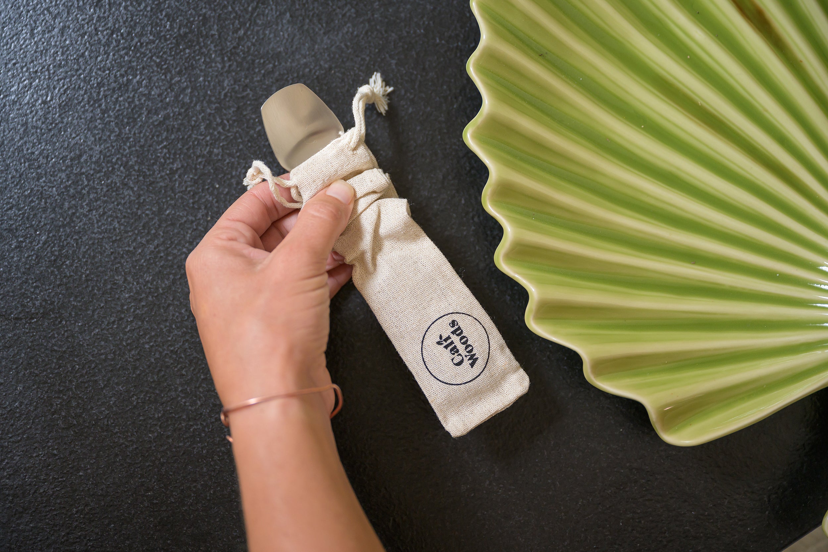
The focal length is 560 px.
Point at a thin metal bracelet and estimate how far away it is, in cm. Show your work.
Position in the image: (282, 396)
Endpoints: (219, 415), (341, 390)
Size in pixels = √((341 - 219)² + (415 - 390)²) = 125 px
Real size ≈ 5.9 cm
Depth = focal length · real size / size in pixels = 560 · 5.9 / 125 = 26.4 cm
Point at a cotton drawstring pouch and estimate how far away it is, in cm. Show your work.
Position in the image: (408, 279)
Endpoints: (326, 146), (490, 416)
Size in pixels = √((490 - 326)² + (416 - 146)²) = 316 px
Real size ≈ 17.0 cm
Depth = focal length · real size / size in pixels = 560 · 17.0 / 316 = 30.1 cm
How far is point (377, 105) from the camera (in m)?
0.327
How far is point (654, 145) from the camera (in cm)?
30.1
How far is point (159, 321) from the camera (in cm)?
33.4
